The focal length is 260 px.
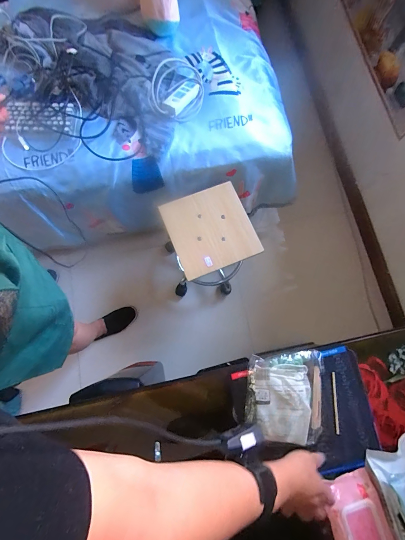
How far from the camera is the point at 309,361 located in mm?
511

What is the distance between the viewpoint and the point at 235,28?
3.474 feet

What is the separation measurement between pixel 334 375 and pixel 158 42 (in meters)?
1.178

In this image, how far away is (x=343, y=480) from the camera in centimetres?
47.6

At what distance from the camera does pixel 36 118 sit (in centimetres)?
83.4

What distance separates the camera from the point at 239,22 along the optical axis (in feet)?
3.450

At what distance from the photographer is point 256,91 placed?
0.953 meters

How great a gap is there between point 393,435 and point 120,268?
114.2cm

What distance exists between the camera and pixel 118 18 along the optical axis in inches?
37.20

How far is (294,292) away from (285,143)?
138.5 cm

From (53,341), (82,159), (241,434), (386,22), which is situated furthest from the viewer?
(386,22)

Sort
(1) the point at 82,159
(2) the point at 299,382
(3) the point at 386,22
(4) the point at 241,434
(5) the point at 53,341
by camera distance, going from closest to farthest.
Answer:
(4) the point at 241,434
(2) the point at 299,382
(5) the point at 53,341
(1) the point at 82,159
(3) the point at 386,22

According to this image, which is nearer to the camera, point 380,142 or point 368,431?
point 368,431

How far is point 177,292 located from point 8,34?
1.087 meters

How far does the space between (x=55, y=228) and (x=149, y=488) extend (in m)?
1.030

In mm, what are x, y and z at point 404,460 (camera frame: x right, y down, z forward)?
(357, 337, 466)

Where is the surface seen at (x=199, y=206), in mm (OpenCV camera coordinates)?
(-10, -231, 956)

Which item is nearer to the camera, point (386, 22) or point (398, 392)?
point (398, 392)

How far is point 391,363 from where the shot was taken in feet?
1.794

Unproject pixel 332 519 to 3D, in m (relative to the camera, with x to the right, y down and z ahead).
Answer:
(0.229, 0.439, 0.464)

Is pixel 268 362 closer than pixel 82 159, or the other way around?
pixel 268 362

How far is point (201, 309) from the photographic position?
4.154 feet

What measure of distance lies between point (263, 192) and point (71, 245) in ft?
2.850
